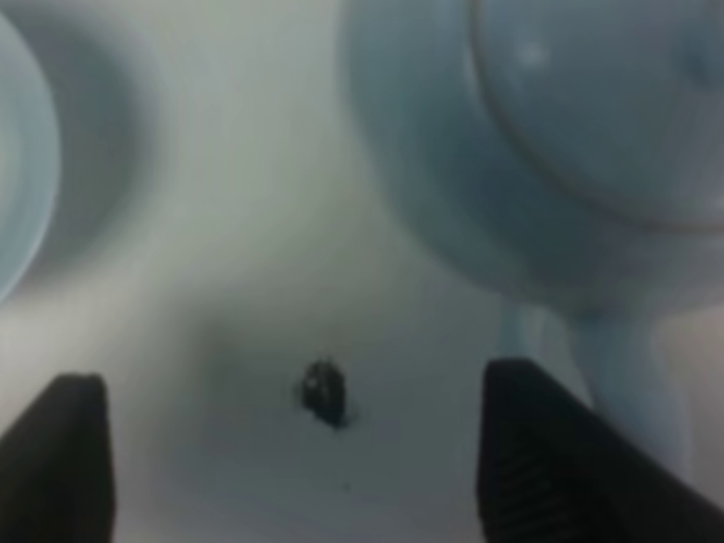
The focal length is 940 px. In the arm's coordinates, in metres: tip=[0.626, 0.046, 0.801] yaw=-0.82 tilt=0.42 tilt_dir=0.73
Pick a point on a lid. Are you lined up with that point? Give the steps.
Lid: at (626, 27)
Going straight down, the gripper lands at: (271, 353)
Gap right in the image ≈ 0.064 m
Gap up in the image ≈ 0.058 m
Image right, in the arm's axes = (cos(yaw), sin(yaw)) = (cos(-0.82), sin(-0.82)) = (0.682, -0.731)
Image up, in the arm's axes = (-sin(yaw), cos(yaw)) = (0.731, 0.682)
Move = gap right × image right + gap up × image up = 0.064 × (0.682, -0.731) + 0.058 × (0.731, 0.682) = (0.086, -0.007) m
Goal = tip + move = (0.626, 0.046) + (0.086, -0.007) = (0.712, 0.039) m
Distance to move = √(0.086² + (-0.007)²) = 0.086 m
Lined up (within 0.02 m)? 0.086 ≥ 0.02, so no
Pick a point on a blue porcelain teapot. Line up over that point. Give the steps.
Blue porcelain teapot: at (438, 138)
Going straight down, the gripper lands at: (271, 353)
Gap right in the image ≈ 0.031 m
Gap up in the image ≈ 0.038 m
Image right, in the arm's axes = (cos(yaw), sin(yaw)) = (cos(-0.82), sin(-0.82)) = (0.682, -0.731)
Image up, in the arm's axes = (-sin(yaw), cos(yaw)) = (0.731, 0.682)
Move = gap right × image right + gap up × image up = 0.031 × (0.682, -0.731) + 0.038 × (0.731, 0.682) = (0.049, 0.003) m
Goal = tip + move = (0.626, 0.046) + (0.049, 0.003) = (0.675, 0.049) m
Distance to move = √(0.049² + 0.003²) = 0.049 m
Lined up before the move (within 0.02 m)? 0.049 ≥ 0.02, so no
